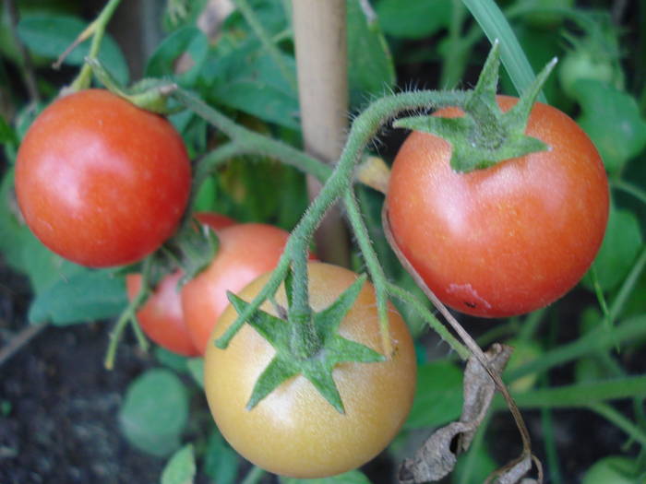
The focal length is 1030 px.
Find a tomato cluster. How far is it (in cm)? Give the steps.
Position in the image: (431, 218)
Opposite edges: (34, 232), (579, 278)
Apparent size = √((579 − 34)² + (278 − 232)²) = 547 px
Physical size ≈ 10.5 cm
Depth = focal length × physical size ÷ apparent size = 1030 × 10.5 ÷ 547 = 19.8 cm
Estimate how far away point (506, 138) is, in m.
0.187
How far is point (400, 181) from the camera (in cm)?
20.0
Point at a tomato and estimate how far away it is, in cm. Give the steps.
Position in the image: (500, 218)
Opposite edges: (395, 236), (607, 199)
Apparent size = √((607 − 395)² + (236 − 199)²) = 215 px
Physical size ≈ 4.0 cm
Depth = focal length × physical size ÷ apparent size = 1030 × 4.0 ÷ 215 = 19.2 cm
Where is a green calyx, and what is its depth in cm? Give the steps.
Position in the image: (485, 123)
Opposite edges: (395, 126), (554, 65)
Apparent size = √((554 − 395)² + (126 − 65)²) = 170 px
Physical size ≈ 3.1 cm
Depth = focal length × physical size ÷ apparent size = 1030 × 3.1 ÷ 170 = 18.8 cm
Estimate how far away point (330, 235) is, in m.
0.260
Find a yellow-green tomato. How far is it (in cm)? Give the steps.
Position in the image: (296, 400)
Opposite edges: (215, 420), (414, 356)
Apparent size = √((414 − 215)² + (420 − 356)²) = 209 px
Physical size ≈ 4.0 cm
Depth = focal length × physical size ÷ apparent size = 1030 × 4.0 ÷ 209 = 19.7 cm
